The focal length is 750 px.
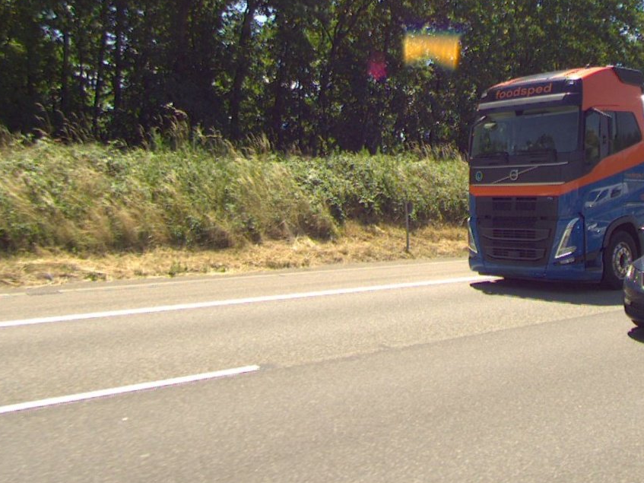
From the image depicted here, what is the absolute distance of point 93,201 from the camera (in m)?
15.5

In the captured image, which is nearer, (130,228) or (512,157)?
(512,157)

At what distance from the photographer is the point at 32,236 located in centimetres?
1422

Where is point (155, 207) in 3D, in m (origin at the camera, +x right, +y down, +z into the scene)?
(-3.48, -0.70, 16.14)

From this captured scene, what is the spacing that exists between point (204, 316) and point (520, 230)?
592 cm

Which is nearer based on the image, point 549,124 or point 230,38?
point 549,124

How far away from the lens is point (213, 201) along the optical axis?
1706cm

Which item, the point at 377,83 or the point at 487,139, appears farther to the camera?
the point at 377,83

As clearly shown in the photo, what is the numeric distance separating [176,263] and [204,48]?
16.9 m

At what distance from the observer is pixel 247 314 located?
31.5 feet

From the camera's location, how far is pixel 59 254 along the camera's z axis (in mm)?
14197

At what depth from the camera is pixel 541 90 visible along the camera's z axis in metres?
12.3

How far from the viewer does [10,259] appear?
13.4 meters

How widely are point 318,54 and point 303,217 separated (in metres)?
19.0

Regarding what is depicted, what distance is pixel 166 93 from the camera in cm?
2622

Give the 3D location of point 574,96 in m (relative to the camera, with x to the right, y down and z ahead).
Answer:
(4.05, -2.23, 11.75)

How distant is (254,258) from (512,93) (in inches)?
244

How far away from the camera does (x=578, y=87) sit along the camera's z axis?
39.0 feet

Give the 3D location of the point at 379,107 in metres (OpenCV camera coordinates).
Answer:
(2.99, -6.68, 38.61)

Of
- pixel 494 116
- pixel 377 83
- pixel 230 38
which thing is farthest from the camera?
pixel 230 38

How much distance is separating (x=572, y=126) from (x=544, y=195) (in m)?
2.62

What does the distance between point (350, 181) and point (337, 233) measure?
2335 millimetres

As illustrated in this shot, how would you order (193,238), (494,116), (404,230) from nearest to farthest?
(494,116)
(193,238)
(404,230)
